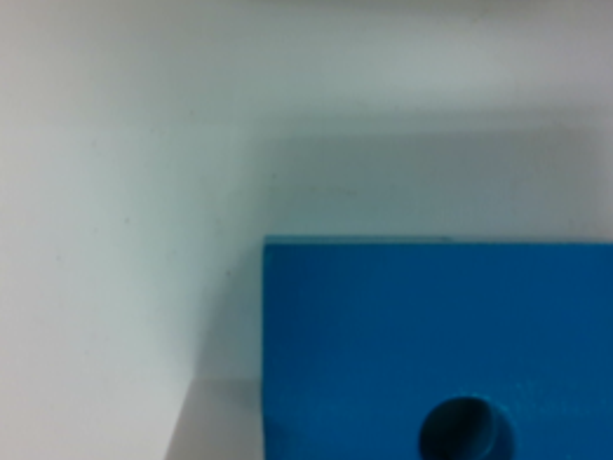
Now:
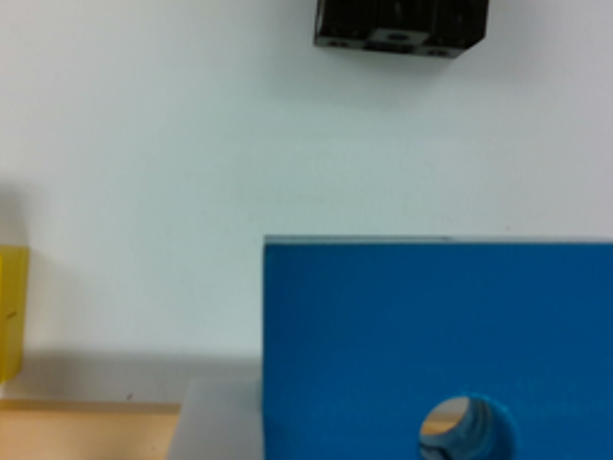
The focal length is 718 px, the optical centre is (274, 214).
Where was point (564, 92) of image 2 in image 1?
out of view
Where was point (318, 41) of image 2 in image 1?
out of view
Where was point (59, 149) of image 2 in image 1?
out of view
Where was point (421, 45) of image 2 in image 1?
out of view
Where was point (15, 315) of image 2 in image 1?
out of view
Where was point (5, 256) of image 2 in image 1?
out of view
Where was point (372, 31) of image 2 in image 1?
out of view
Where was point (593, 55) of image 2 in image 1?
out of view
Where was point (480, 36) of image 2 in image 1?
out of view
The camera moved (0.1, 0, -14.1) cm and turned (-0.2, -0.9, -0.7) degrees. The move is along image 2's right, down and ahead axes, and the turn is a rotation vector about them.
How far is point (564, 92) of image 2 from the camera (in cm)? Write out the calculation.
Same point in image 1: out of view, so can't triangulate
Estimated depth ≈ 29.3 cm
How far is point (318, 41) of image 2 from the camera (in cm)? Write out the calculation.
Same point in image 1: out of view, so can't triangulate
Estimated depth ≈ 28.0 cm
